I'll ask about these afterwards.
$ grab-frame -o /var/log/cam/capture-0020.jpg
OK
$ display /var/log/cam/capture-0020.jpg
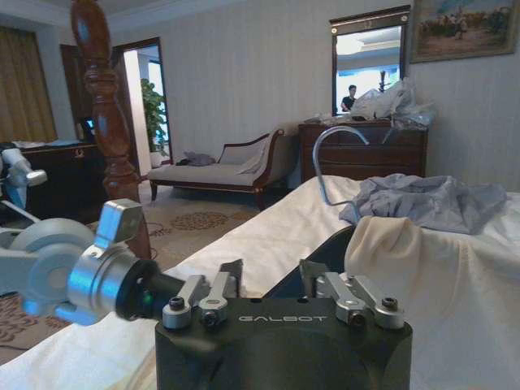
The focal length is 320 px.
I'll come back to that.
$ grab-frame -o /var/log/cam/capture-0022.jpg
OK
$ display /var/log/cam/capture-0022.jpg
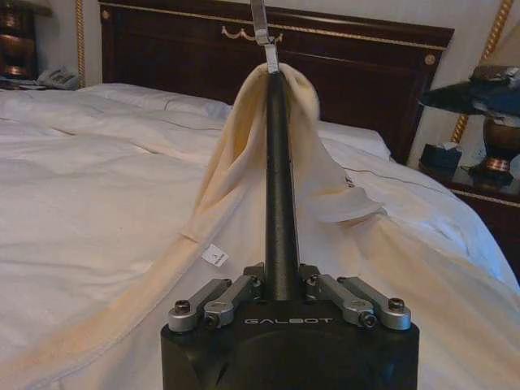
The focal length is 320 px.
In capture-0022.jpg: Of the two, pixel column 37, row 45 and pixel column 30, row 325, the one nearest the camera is pixel column 30, row 325.
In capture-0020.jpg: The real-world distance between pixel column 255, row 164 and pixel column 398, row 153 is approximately 4.5 feet.
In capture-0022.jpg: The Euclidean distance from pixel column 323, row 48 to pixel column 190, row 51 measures 2.5 feet.
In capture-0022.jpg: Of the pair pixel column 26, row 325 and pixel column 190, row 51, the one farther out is pixel column 190, row 51.
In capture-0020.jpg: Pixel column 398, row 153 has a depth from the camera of 9.3 feet.
